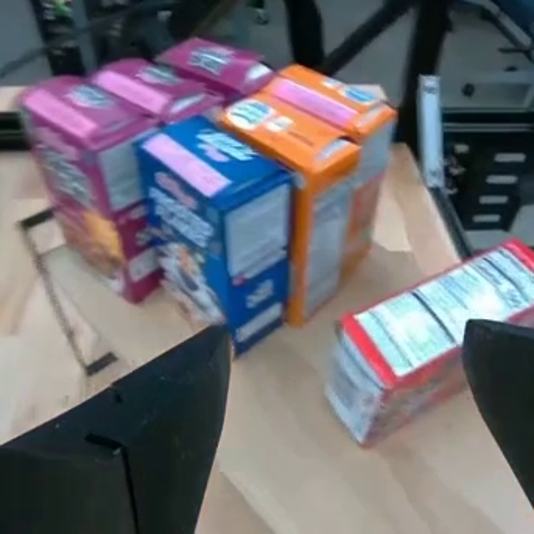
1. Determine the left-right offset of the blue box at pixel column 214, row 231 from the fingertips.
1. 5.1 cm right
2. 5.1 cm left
2
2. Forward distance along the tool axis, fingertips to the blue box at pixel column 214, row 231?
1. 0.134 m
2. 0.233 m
1
